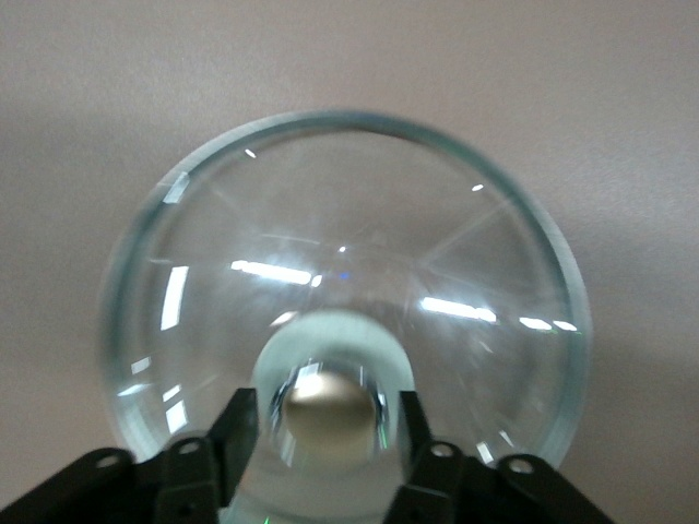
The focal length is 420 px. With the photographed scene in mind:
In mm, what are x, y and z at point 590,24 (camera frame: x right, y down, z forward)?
(113, -115, 199)

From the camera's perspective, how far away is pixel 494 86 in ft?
0.68

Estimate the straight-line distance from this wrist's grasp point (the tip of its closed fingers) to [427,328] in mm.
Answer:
81

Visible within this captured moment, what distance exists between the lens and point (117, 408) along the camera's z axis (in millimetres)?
245

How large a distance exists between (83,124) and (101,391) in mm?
150

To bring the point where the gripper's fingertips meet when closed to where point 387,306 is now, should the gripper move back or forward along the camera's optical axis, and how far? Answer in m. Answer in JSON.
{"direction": "forward", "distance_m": 0.054}

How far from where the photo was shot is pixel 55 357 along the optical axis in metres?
0.24

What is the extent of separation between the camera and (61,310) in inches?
9.36

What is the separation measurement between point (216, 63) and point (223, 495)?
190 millimetres

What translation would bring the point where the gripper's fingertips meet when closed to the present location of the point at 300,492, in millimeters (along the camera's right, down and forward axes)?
(-20, 69, 81)

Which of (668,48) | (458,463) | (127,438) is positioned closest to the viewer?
(458,463)

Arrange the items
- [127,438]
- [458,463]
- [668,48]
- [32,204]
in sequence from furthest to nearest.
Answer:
[127,438] → [32,204] → [668,48] → [458,463]

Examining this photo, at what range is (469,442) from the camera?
9.24 inches

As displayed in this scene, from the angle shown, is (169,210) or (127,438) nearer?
(169,210)

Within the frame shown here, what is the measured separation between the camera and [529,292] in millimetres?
220

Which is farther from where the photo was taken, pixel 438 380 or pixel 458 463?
pixel 438 380

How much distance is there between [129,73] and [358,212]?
0.14m

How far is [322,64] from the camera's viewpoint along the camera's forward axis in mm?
206

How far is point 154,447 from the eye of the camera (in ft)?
0.81

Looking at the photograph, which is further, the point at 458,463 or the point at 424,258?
the point at 424,258

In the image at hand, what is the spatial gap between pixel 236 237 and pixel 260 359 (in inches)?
3.11

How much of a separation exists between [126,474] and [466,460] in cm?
9.0

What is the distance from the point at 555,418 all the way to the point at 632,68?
0.19 metres

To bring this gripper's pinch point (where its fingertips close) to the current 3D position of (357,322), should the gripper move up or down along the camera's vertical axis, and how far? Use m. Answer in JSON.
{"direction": "up", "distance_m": 0.038}

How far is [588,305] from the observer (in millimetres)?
225

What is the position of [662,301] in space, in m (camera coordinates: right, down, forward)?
(0.165, 0.019, 0.224)

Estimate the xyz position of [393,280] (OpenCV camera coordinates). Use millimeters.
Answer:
(21, 7, 217)
